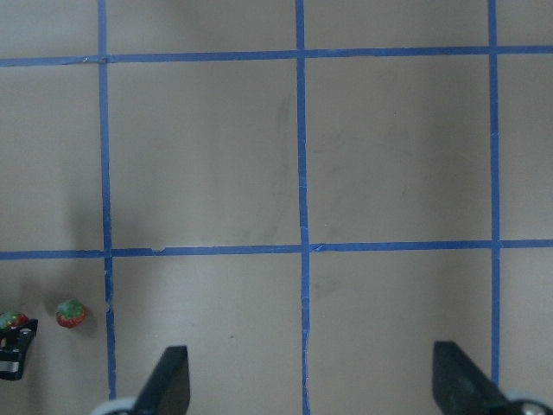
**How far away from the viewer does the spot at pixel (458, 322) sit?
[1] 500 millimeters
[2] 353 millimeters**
1

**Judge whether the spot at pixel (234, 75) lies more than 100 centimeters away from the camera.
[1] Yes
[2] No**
2

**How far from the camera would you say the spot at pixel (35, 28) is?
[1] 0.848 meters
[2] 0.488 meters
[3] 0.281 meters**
2

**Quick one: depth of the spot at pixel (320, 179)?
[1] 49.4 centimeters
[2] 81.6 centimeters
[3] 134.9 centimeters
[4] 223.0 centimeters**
1

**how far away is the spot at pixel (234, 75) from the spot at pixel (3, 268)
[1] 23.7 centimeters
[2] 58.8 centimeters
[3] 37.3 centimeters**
3

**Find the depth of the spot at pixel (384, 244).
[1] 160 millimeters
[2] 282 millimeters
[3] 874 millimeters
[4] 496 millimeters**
4

